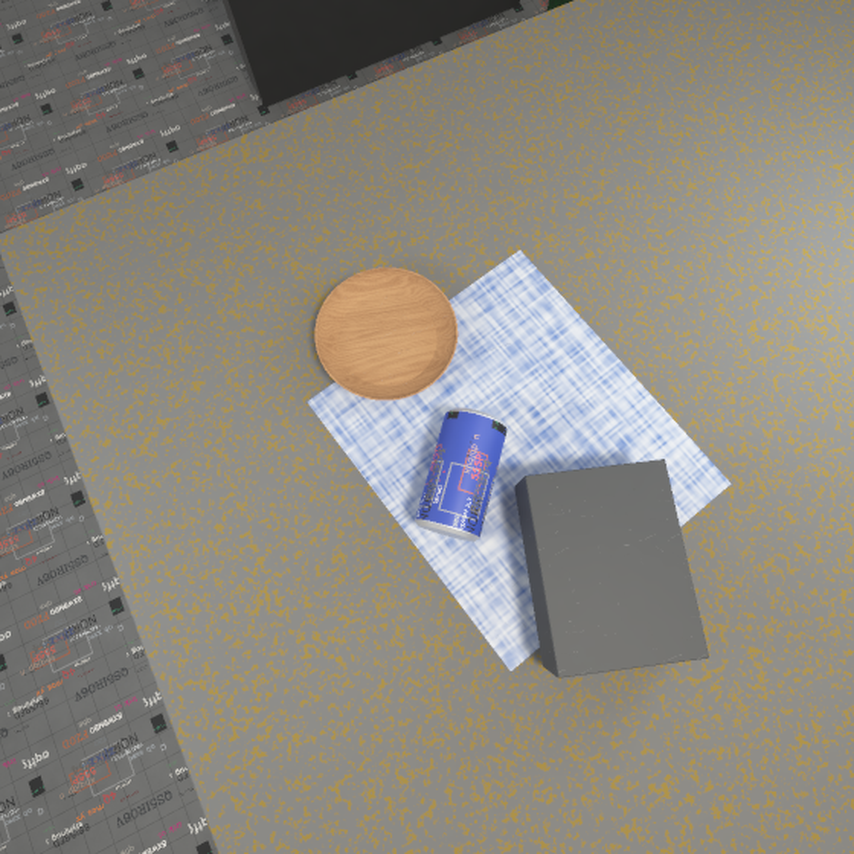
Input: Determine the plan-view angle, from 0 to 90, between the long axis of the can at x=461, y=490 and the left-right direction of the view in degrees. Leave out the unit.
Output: 74
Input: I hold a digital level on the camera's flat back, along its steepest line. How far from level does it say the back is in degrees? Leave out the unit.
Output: 14
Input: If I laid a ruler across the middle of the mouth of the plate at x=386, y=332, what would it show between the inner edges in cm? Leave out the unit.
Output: 15.2
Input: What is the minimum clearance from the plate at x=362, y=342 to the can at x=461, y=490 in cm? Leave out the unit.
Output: 3.7
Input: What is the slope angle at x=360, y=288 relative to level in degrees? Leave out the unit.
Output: 36
